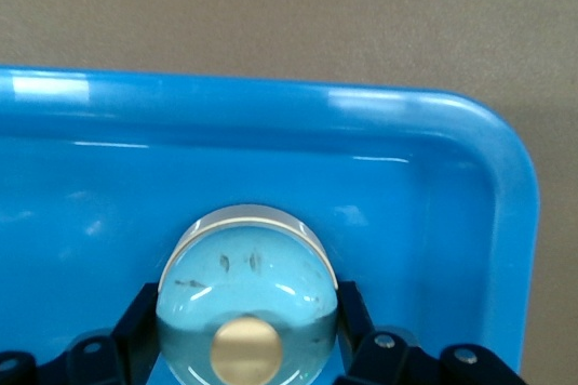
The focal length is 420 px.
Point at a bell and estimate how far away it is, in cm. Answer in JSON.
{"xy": [249, 291], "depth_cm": 12.1}
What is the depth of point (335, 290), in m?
0.14
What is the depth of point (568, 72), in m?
0.15
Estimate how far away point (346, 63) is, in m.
0.15
